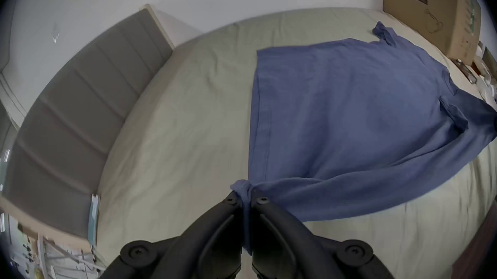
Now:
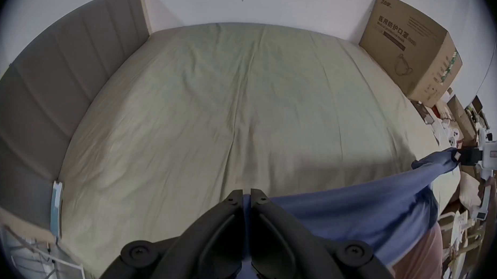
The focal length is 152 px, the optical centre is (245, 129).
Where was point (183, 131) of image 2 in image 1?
[209, 128]
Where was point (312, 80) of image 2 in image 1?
[343, 52]
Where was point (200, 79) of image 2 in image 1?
[224, 75]
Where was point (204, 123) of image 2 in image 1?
[230, 117]
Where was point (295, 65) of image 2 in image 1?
[321, 41]
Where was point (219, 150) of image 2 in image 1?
[247, 143]
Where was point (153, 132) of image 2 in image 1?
[180, 136]
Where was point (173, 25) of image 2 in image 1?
[193, 36]
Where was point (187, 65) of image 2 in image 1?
[210, 66]
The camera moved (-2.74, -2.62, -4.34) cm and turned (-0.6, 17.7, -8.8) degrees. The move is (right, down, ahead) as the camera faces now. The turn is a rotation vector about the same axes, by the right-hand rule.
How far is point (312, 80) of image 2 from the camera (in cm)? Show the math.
Match in image 1: (343, 52)
Lens distortion: too large to triangulate
Depth by eye ≈ 44.7 cm
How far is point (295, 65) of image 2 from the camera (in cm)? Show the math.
Match in image 1: (321, 41)
Lens distortion: too large to triangulate
Depth by eye ≈ 49.5 cm
